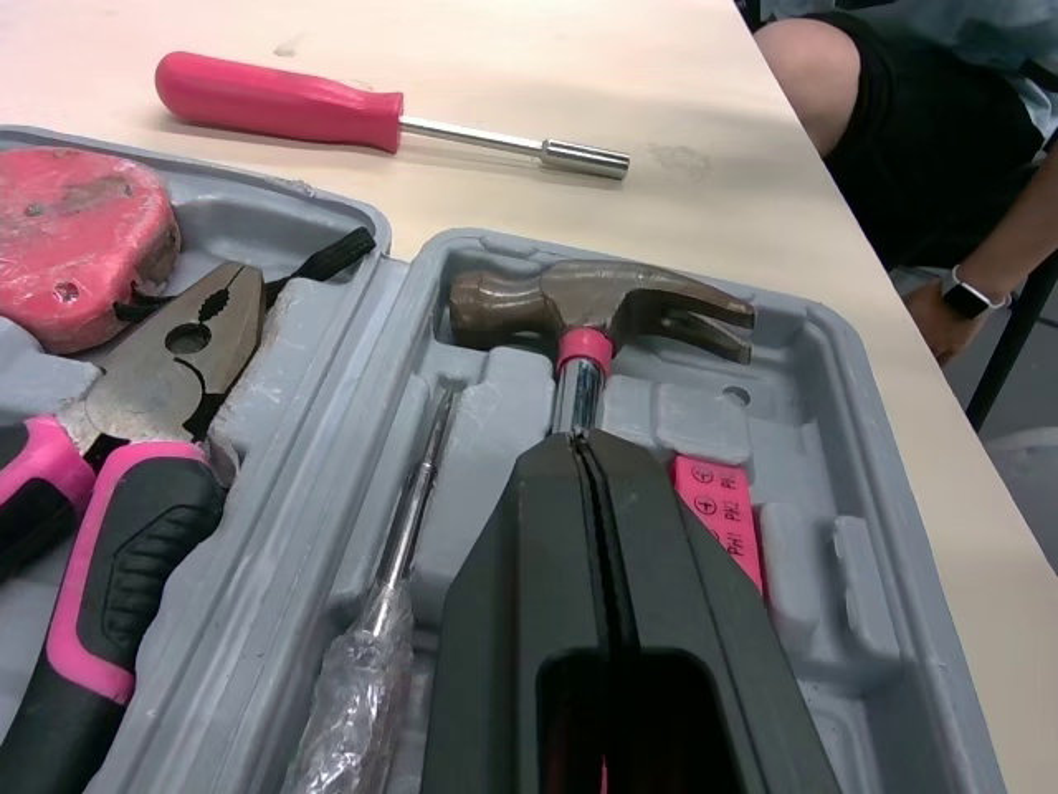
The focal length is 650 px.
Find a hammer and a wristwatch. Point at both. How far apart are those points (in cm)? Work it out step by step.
Hammer: at (595, 311), depth ≈ 15.8 cm
Wristwatch: at (967, 295), depth ≈ 82.8 cm
Offset across the image ≈ 56.3 cm
Depth offset = 82.8 - 15.8 = 67.0 cm
Total distance = √(offset across the image² + depth offset²) = √(56.3² + 67.0²) = 87.5 cm
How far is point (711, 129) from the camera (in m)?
0.298
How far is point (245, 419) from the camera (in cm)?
12.4
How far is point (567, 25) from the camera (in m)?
0.360
